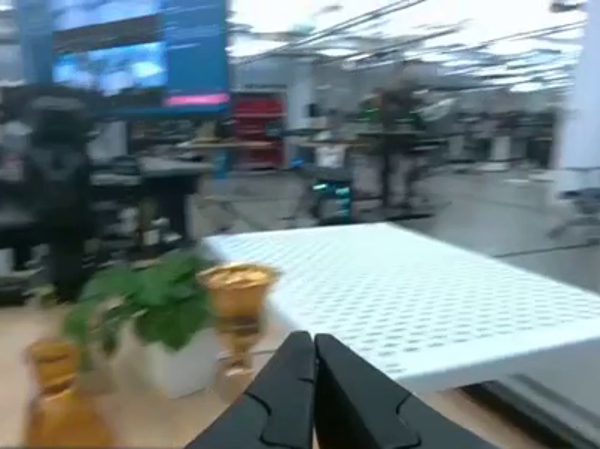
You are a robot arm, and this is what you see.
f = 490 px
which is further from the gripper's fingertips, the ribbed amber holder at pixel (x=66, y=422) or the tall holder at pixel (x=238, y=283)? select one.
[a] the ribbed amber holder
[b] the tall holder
a
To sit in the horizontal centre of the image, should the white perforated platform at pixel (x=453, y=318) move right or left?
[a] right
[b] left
b
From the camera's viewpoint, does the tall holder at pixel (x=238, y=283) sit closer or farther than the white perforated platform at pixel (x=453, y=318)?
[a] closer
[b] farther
a
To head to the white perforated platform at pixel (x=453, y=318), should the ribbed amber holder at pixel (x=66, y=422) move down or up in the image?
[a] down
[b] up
b
